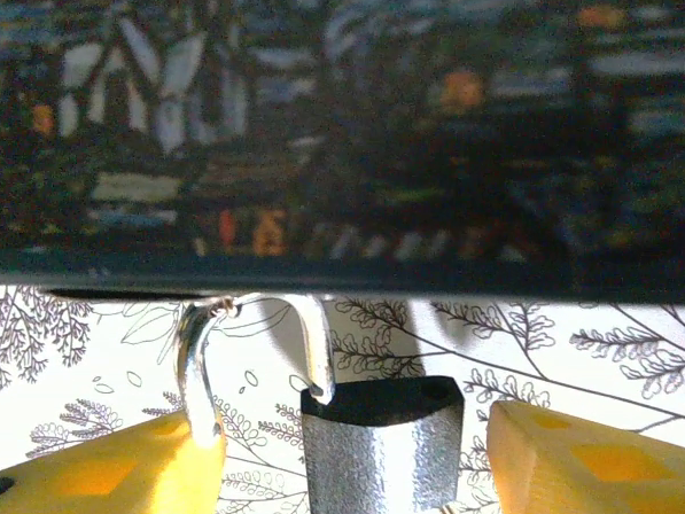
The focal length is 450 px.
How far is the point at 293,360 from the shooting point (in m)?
0.112

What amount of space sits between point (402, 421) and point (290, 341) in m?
0.037

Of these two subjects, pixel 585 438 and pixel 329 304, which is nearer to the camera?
pixel 585 438

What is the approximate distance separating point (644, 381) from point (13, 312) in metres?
0.167

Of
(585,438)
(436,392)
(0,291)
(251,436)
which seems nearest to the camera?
(585,438)

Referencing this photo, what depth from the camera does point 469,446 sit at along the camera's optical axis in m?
0.102

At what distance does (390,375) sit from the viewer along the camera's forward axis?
0.106 m

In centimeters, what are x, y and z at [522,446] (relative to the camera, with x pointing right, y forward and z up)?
(3.1, 7.6, -3.3)

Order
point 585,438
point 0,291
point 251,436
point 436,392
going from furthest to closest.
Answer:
point 0,291 > point 251,436 > point 436,392 > point 585,438

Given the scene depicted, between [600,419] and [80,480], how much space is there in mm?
100

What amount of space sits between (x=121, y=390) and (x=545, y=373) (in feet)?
0.360

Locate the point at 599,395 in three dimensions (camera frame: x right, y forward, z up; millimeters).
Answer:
(56, 95, -30)

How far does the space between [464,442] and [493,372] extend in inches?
0.70

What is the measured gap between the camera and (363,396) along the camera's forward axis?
0.092 metres

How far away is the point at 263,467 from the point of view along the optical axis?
0.113m

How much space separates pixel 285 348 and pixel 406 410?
3.7 cm

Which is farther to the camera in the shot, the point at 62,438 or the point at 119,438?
the point at 62,438

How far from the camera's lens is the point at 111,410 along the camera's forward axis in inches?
4.89

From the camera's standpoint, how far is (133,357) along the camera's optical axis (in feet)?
0.404

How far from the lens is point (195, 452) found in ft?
0.259

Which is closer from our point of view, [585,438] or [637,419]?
[585,438]

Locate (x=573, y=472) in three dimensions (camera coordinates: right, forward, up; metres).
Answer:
(0.033, 0.063, -0.031)

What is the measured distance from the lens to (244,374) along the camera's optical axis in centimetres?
11.5
